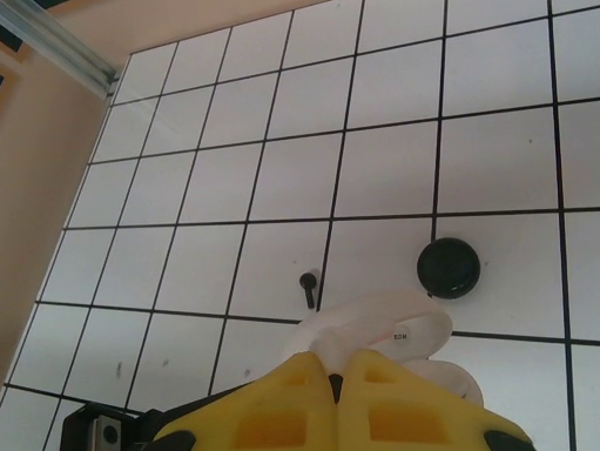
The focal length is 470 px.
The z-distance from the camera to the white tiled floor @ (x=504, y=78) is 415 millimeters.
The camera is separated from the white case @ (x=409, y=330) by 123 millimeters.
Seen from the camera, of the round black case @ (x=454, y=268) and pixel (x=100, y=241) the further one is pixel (x=100, y=241).
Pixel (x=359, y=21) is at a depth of 532 millimeters.
